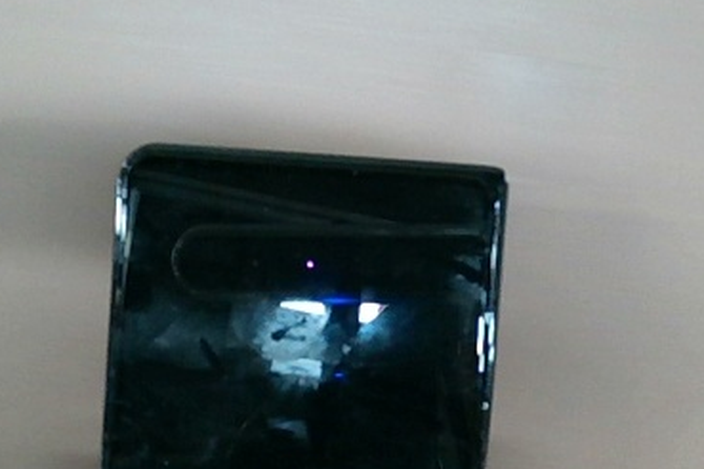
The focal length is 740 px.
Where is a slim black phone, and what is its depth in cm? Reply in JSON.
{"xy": [304, 304], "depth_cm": 13.1}
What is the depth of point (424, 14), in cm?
17.5
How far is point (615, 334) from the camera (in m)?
0.198
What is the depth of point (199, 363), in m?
0.132
